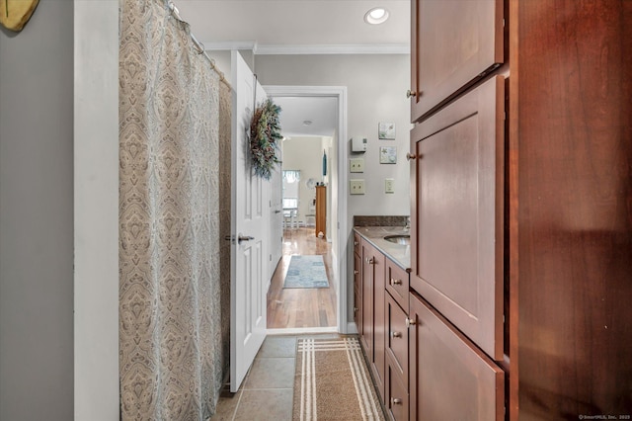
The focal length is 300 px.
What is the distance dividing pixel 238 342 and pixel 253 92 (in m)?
1.66

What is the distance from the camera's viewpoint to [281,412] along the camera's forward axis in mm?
1681

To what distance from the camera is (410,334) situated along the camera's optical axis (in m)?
1.10

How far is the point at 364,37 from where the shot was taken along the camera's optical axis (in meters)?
2.48

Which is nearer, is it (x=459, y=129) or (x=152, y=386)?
(x=459, y=129)

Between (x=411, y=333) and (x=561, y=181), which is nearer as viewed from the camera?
(x=561, y=181)

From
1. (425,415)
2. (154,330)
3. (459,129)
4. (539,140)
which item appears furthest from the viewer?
(154,330)

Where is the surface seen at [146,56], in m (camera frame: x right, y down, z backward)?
(-0.62, -0.56, -1.11)

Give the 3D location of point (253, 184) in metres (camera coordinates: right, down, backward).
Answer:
(-0.44, -0.19, -2.14)

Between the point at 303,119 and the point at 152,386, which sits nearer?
the point at 152,386

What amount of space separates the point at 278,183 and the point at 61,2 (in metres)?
4.30

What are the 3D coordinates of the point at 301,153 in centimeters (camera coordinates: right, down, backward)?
(-50, -200, -1060)

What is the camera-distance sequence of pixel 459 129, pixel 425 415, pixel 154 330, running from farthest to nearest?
pixel 154 330 → pixel 425 415 → pixel 459 129

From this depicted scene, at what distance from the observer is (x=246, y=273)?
6.50ft

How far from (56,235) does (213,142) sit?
43.1 inches

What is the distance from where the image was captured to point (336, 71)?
8.73 ft

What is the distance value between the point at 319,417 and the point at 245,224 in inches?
46.3

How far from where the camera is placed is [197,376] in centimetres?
139

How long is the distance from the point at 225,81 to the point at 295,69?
93 centimetres

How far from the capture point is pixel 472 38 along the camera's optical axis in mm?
659

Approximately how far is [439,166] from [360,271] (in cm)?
157

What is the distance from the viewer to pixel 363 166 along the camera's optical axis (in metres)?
2.66

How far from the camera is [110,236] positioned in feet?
2.88
